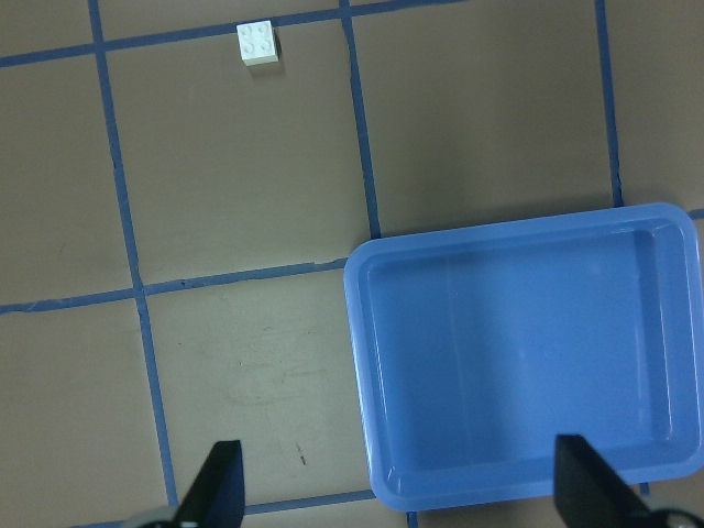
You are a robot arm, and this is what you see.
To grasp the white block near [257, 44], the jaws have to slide left.
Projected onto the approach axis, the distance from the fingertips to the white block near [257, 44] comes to 13.4 inches.
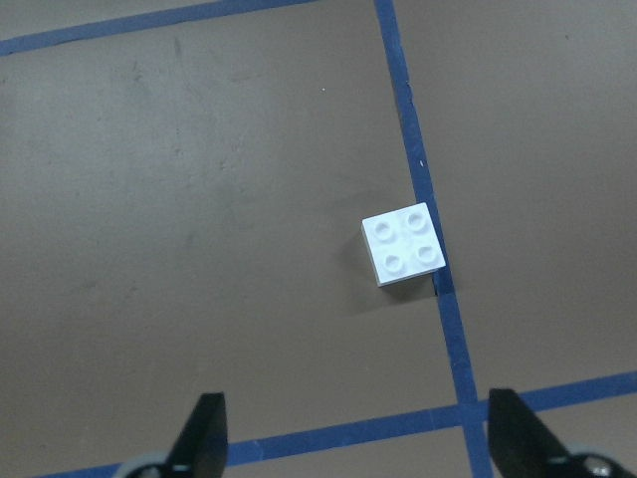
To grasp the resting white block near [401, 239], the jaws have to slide right.
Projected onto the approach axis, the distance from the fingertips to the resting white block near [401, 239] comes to 2.5 inches.
